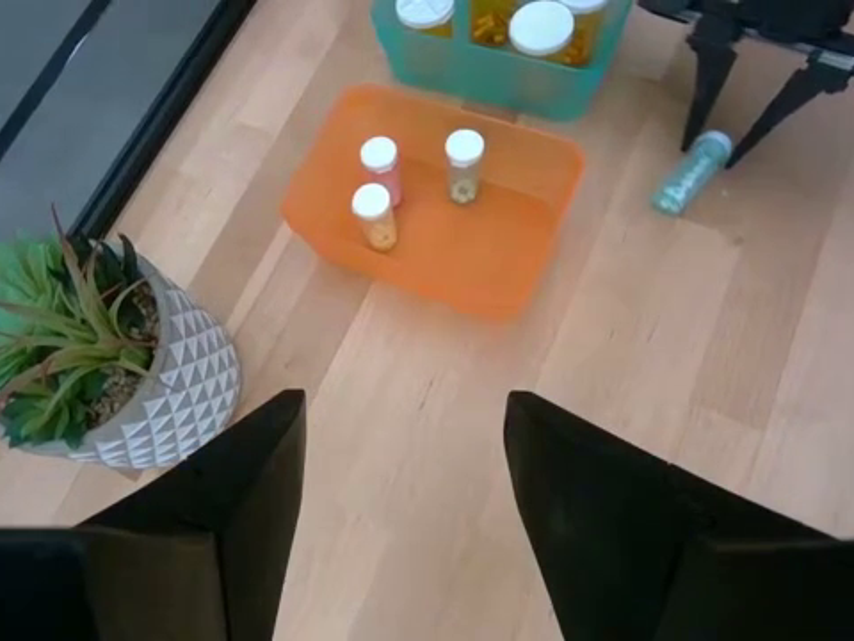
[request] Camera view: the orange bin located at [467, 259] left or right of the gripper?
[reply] right
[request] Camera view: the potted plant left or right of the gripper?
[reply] left
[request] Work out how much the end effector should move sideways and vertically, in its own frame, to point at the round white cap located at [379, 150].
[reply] 0.9 centimetres to the right, then 3.2 centimetres up
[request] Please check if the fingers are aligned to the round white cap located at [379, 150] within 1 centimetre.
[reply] no
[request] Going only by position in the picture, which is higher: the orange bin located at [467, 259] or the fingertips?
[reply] the orange bin located at [467, 259]
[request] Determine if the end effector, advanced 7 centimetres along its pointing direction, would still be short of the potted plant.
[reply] yes
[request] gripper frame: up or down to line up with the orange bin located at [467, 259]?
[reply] down
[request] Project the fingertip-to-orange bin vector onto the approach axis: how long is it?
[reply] 33.9 centimetres
